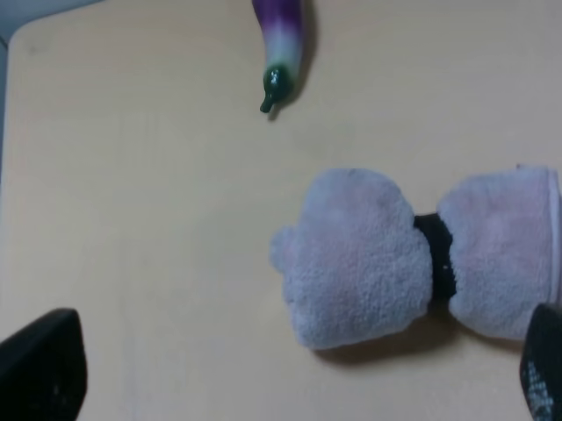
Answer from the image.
Q: please estimate depth for pixel (390, 264)
A: 29.9 cm
Q: please estimate depth for pixel (387, 269)
A: 29.8 cm
Q: please estimate depth for pixel (396, 188)
A: 32.9 cm
Q: please estimate depth for pixel (505, 107)
A: 44.6 cm
Q: please estimate depth for pixel (347, 219)
A: 31.0 cm
